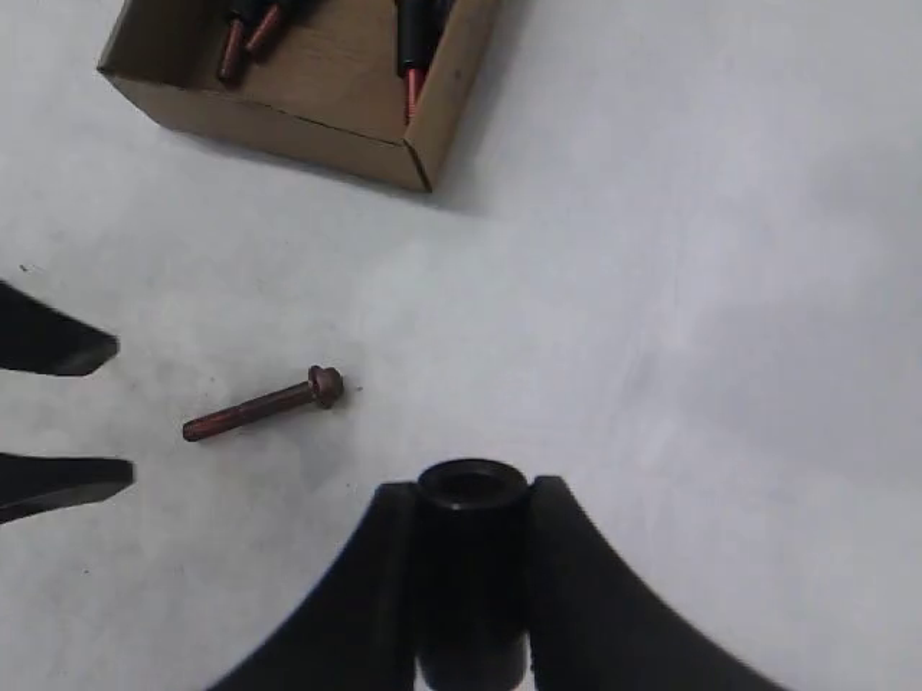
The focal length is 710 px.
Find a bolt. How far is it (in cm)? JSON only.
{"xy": [321, 389], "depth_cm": 30.4}
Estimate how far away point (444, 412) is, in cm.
31.2
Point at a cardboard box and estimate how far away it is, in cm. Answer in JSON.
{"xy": [321, 101], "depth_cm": 34.8}
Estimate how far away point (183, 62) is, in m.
0.355
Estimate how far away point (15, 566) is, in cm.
32.2
